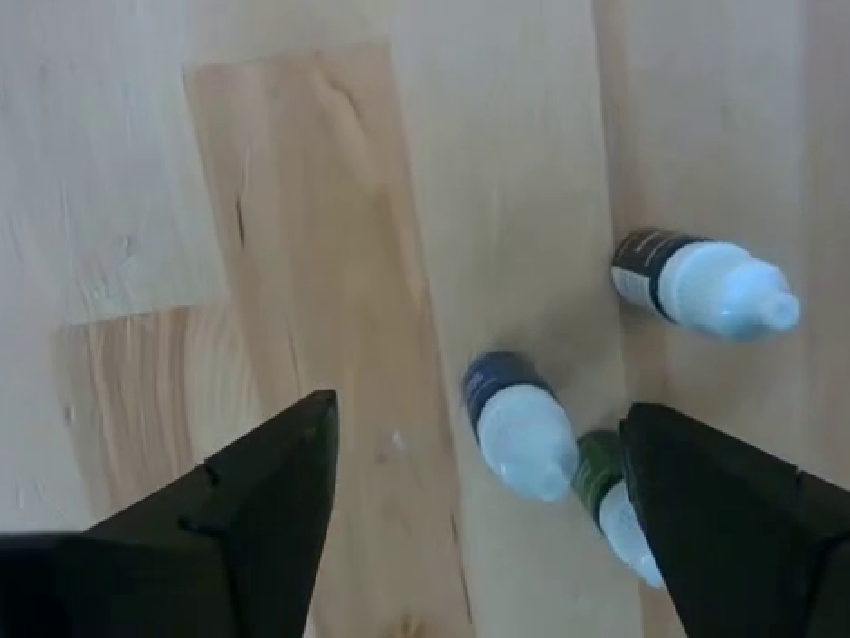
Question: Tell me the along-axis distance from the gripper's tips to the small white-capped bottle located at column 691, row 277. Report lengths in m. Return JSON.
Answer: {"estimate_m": 0.005}

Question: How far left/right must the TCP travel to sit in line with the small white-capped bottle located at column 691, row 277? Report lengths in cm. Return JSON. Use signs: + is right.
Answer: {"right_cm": 3.6}

